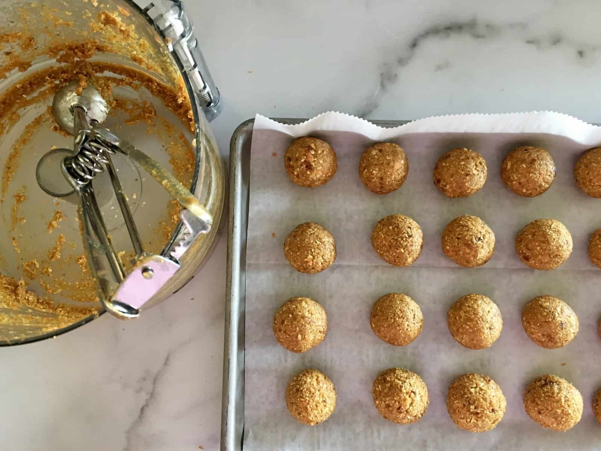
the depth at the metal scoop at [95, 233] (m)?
approximately 0.392 meters
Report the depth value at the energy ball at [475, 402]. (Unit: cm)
approximately 45.7 centimeters
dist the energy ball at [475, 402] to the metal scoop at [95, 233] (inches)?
approximately 10.1 inches
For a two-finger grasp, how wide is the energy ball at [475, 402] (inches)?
approximately 1.5 inches
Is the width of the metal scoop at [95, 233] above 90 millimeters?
no
